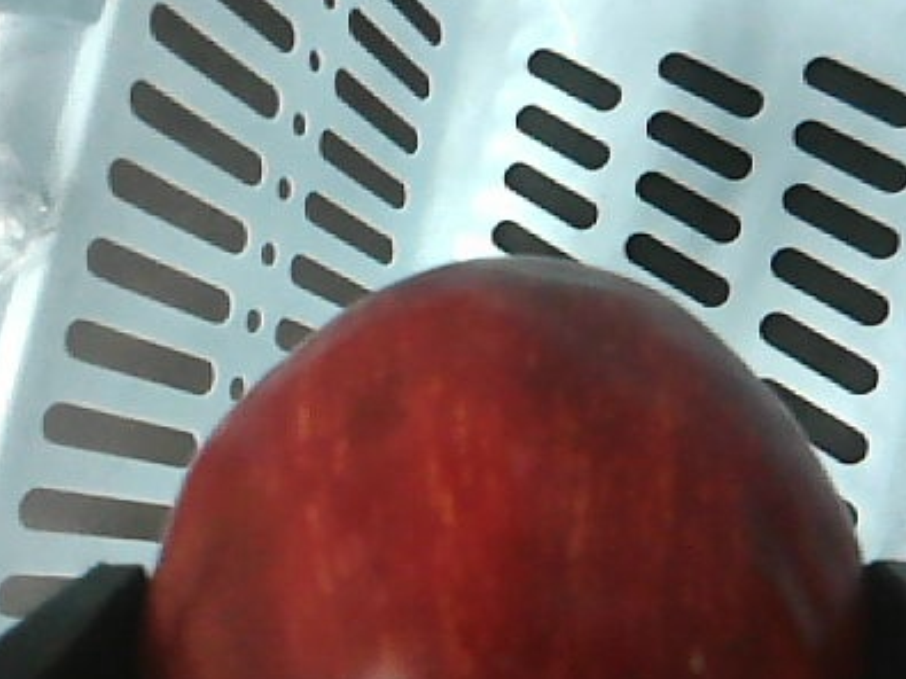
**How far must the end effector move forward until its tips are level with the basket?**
The forward distance from the fingertips along the approach axis to the basket is 219 millimeters.

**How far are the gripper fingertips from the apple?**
From the end effector fingertips to the apple it is 34 millimeters.

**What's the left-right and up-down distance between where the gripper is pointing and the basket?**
In its own frame, the gripper should go toward the basket by 96 millimeters right and 27 millimeters up.

